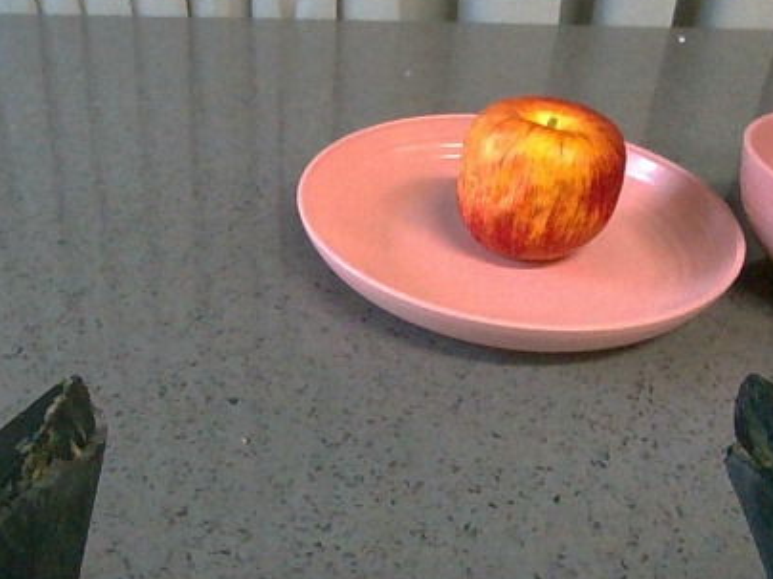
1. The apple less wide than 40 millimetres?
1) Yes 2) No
2
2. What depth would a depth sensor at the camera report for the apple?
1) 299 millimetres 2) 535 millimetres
1
